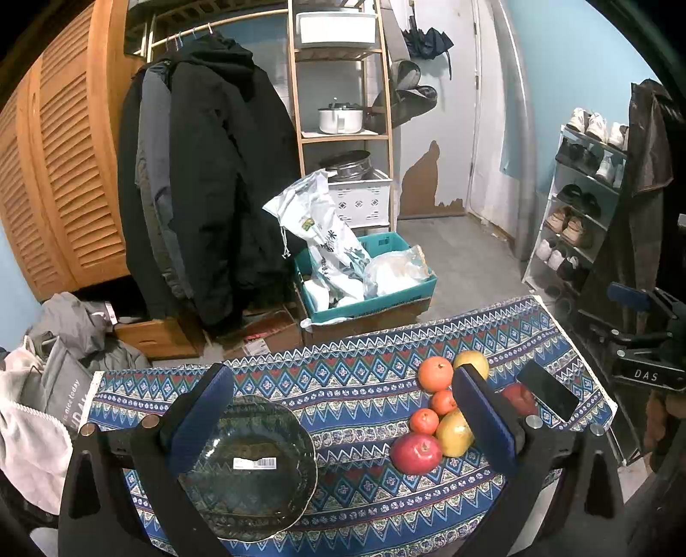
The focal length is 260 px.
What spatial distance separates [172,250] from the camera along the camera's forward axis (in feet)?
1.763

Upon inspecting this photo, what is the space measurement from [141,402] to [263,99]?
0.891 meters

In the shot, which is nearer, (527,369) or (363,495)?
(363,495)

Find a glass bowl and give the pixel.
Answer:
[248, 467]

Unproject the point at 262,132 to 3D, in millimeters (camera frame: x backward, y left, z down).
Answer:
(-582, 207, -415)

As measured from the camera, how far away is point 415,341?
496mm

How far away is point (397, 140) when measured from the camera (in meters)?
1.031

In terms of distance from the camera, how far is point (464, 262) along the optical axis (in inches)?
54.54

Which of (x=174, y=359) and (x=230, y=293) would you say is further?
(x=174, y=359)

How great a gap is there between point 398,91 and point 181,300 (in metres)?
0.944

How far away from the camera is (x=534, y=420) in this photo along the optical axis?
60 millimetres

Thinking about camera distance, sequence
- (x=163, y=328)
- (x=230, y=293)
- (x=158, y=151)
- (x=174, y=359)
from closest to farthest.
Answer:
(x=158, y=151)
(x=230, y=293)
(x=163, y=328)
(x=174, y=359)

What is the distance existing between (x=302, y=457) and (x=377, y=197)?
751 mm

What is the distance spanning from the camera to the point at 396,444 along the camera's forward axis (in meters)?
0.317

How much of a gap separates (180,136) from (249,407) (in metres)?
0.567

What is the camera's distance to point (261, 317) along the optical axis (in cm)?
90.5

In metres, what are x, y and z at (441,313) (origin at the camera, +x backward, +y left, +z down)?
(-1.087, -0.438, 0.104)

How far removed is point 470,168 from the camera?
164.5 cm
